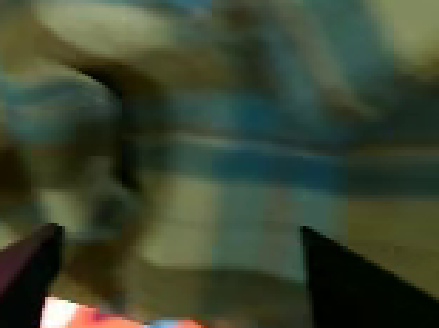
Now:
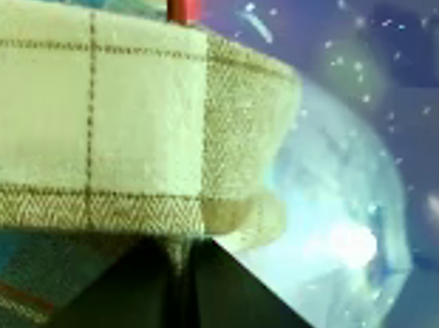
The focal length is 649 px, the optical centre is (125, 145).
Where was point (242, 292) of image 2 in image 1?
on the gripper
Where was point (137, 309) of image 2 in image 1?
on the gripper
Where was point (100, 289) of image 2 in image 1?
on the gripper
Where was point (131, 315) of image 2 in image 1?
on the gripper
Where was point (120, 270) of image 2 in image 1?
on the gripper
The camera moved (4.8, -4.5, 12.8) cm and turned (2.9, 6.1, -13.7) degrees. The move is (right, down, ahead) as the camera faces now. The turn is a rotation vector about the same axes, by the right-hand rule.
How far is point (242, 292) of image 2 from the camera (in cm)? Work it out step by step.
Match in image 1: it moves with the camera, so can't triangulate
Depth: about 12.4 cm
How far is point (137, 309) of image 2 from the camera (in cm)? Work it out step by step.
Match in image 1: it moves with the camera, so can't triangulate
Depth: about 11.7 cm
